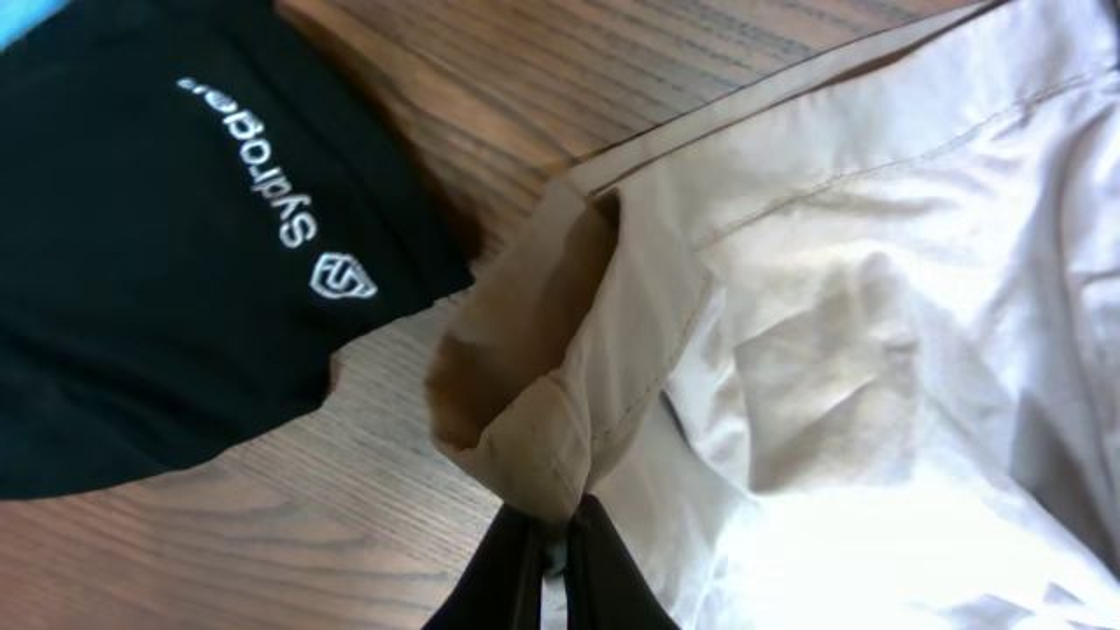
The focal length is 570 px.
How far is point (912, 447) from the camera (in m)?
0.183
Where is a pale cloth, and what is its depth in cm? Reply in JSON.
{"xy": [826, 263], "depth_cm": 17.3}
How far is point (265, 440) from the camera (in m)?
0.204
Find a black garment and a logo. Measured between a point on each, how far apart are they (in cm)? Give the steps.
Black garment: pixel (219, 244), depth ≈ 16.0 cm
Logo: pixel (340, 279), depth ≈ 16.0 cm
Difference in the image plane ≈ 3.6 cm
Depth difference = 16.0 - 16.0 = 0.0 cm
Total distance = √(difference in the image plane² + depth difference²) = √(3.6² + 0.0²) = 3.6 cm
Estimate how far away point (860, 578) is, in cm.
20.5
